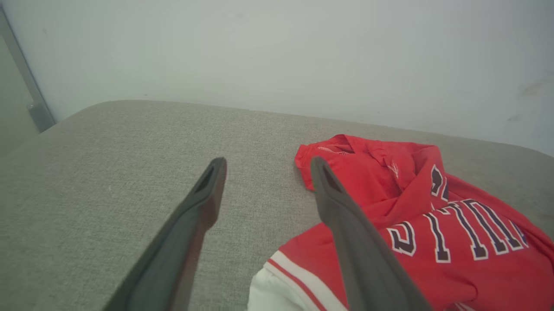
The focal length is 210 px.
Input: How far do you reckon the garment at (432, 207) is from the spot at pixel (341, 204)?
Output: About 0.19 m apart.
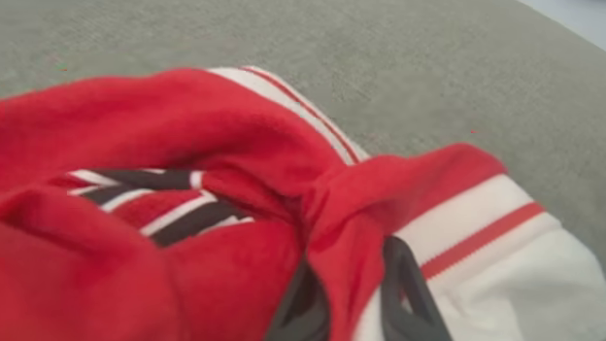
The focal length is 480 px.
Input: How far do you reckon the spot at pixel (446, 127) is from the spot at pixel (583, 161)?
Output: About 0.09 m apart.
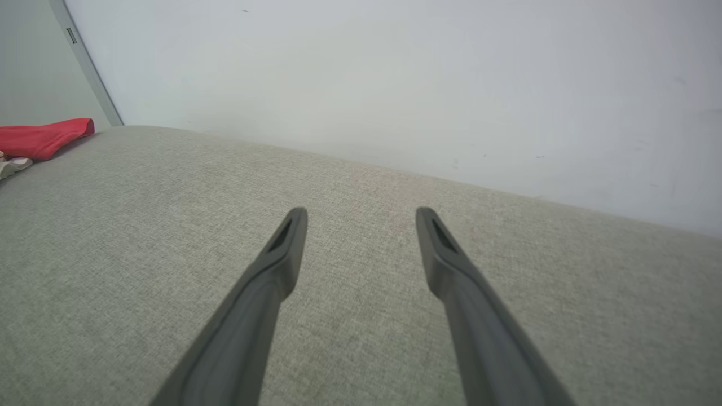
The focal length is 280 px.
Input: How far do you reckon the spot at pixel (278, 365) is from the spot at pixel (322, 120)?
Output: About 0.44 m apart.
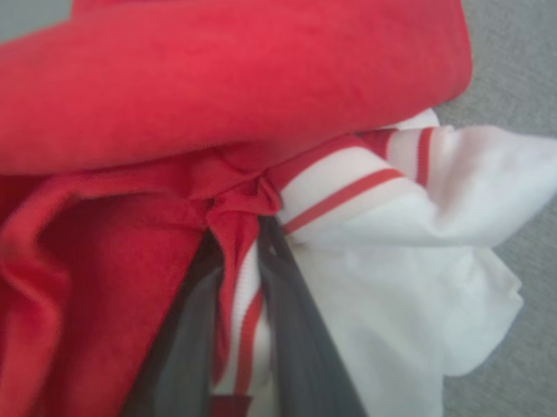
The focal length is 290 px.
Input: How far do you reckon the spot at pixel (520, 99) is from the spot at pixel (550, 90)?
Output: About 0.02 m apart.
